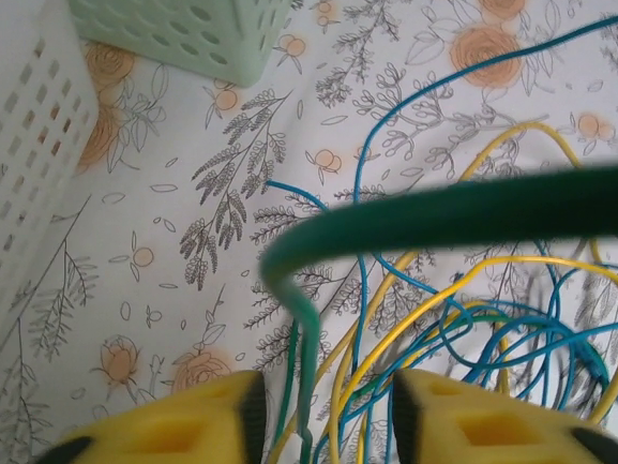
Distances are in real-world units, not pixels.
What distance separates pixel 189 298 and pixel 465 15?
0.211m

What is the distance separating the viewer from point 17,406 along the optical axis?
0.600 ft

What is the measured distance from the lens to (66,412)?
0.598 feet

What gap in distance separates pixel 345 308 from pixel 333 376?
31 mm

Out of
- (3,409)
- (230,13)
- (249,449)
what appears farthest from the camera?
(3,409)

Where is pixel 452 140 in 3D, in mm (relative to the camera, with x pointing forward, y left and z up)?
(212, -74, 47)

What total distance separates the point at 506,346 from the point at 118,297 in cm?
17.9

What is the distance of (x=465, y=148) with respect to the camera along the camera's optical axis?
211 mm

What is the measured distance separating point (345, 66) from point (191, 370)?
0.170 m

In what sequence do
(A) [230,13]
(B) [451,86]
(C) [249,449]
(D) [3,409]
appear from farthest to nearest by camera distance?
(B) [451,86], (D) [3,409], (A) [230,13], (C) [249,449]

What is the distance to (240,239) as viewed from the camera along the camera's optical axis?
20.0cm

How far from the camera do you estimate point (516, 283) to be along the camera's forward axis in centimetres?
19.4

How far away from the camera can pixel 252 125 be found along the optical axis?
21.4 cm

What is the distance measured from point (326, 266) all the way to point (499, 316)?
0.082 meters

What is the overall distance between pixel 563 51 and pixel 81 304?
0.280 meters

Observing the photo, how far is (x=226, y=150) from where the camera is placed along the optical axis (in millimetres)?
211

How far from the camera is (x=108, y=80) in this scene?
220 millimetres

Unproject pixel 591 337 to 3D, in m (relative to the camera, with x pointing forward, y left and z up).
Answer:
(0.188, -0.132, -0.049)

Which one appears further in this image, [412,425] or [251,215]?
[251,215]

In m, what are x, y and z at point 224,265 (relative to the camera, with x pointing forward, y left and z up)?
(0.197, 0.040, -0.016)

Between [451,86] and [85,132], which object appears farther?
[451,86]

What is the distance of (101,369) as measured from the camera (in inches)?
7.34
